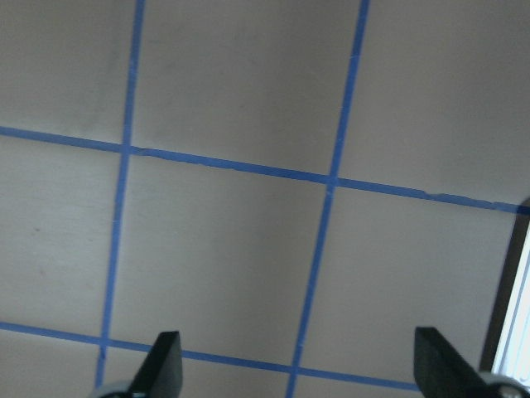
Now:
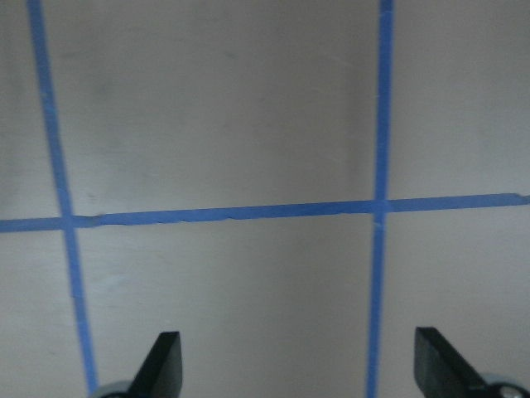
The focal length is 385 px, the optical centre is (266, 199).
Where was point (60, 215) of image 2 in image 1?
[121, 142]
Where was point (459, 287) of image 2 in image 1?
[376, 248]
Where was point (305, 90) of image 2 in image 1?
[297, 94]
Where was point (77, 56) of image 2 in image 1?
[158, 44]
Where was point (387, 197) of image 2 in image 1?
[337, 175]
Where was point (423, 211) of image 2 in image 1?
[360, 190]
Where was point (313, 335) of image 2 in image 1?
[271, 262]
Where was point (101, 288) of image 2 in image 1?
[136, 198]
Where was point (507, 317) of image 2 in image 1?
[407, 278]
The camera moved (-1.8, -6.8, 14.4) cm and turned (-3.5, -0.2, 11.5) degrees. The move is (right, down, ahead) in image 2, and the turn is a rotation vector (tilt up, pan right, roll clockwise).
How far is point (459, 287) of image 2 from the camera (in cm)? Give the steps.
Match in image 1: (376, 248)
Lens distortion: small
With the camera's turn undone = (376, 248) rotated by (3.5, 0.2, -11.5) degrees = (382, 202)
Disparity in y = 202 − 287 = -85 px
Pixels from centre = 202 − 199 = 3 px
Depth = (focal length × move down − pixels from centre × move ahead) / disparity = (385 × (-6.8) − 3 × 14.4) / (-85) = (-2618 − 43.2) / (-85) = -2661.2 / (-85) = 31.3 cm
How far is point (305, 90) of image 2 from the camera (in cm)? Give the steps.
Match in image 1: (297, 94)
Lens distortion: small
With the camera's turn undone = (297, 94) rotated by (3.5, 0.2, -11.5) degrees = (275, 64)
Disparity in x = 275 − 305 = -30 px
Pixels from centre = 275 − 266 = 9 px
Depth = (focal length × move right − pixels from centre × move ahead) / disparity = (385 × (-1.8) − 9 × 14.4) / (-30) = (-693 − 129.6) / (-30) = -822.6 / (-30) = 27.4 cm
